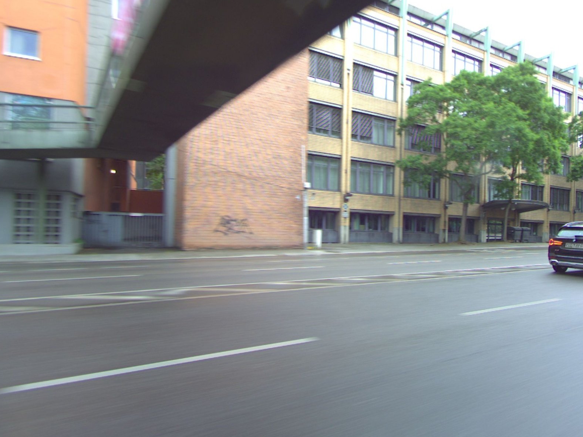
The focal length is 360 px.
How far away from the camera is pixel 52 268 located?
1183 centimetres

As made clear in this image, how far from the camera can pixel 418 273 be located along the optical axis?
33.7ft

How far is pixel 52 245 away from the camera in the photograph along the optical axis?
57.0 ft

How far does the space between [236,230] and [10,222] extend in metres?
10.6

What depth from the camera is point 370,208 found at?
3152 cm

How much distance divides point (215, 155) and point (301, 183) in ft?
18.4

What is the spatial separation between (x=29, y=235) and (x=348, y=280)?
16976 mm

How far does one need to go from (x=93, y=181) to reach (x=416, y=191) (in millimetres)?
26948

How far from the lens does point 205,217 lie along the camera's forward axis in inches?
811

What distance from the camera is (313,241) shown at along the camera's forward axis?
23.5 meters

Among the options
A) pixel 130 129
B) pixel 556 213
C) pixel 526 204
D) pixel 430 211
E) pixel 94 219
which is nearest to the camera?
pixel 130 129

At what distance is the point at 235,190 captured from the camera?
2137cm

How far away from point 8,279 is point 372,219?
1079 inches

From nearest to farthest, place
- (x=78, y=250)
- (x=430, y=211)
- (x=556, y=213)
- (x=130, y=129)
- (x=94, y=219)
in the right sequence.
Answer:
(x=130, y=129) → (x=78, y=250) → (x=94, y=219) → (x=430, y=211) → (x=556, y=213)

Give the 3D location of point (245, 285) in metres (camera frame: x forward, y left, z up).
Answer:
(8.18, 1.01, -1.43)

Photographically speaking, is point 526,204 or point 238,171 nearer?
point 238,171

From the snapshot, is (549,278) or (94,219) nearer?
(549,278)

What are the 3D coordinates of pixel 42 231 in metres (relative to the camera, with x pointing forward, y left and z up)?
(17.85, 11.64, -0.58)

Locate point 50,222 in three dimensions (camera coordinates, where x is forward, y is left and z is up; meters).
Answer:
(18.57, 11.73, -0.21)

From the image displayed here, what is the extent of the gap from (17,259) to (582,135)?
50.6 m

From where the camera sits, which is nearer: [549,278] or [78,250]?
[549,278]

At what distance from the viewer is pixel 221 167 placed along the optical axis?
21.0 meters

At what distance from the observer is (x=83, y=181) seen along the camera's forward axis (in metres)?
21.8
